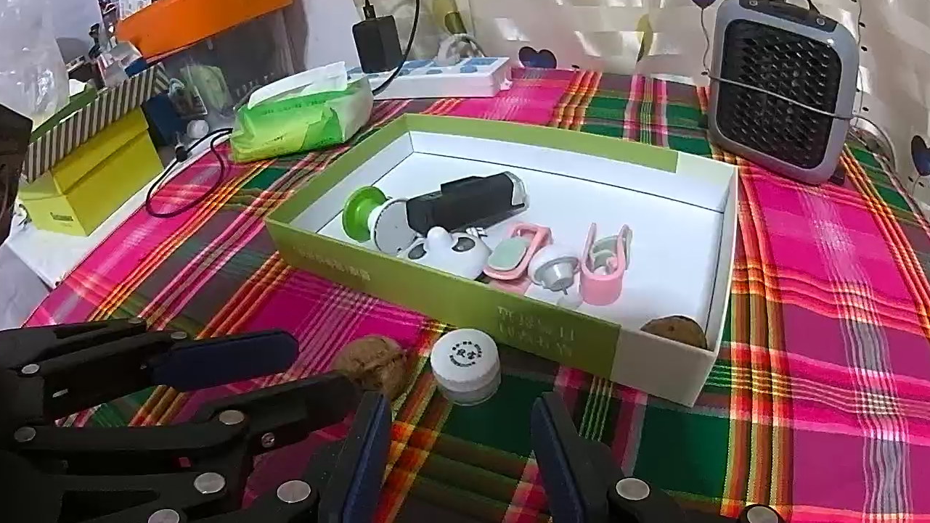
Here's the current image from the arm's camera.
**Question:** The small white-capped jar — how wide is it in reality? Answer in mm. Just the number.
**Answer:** 26

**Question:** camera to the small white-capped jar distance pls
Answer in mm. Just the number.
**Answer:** 171

